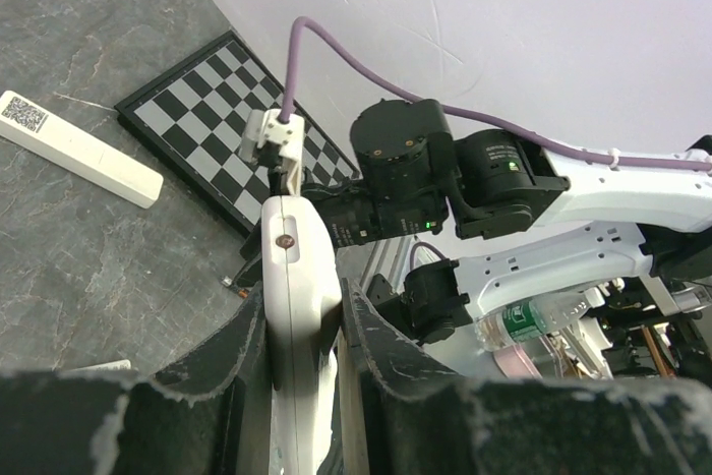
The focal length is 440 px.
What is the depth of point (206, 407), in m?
0.052
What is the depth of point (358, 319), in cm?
10.3
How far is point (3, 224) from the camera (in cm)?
33.5
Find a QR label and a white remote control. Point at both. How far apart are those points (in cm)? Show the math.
QR label: pixel (21, 113), depth ~ 36.5 cm
White remote control: pixel (40, 131), depth ~ 37.0 cm
Offset in the image plane ~ 1.9 cm
Depth offset = 37.0 - 36.5 = 0.5 cm
Total distance = sqrt(offset in the image plane**2 + depth offset**2) = sqrt(1.9**2 + 0.5**2) = 2.0 cm
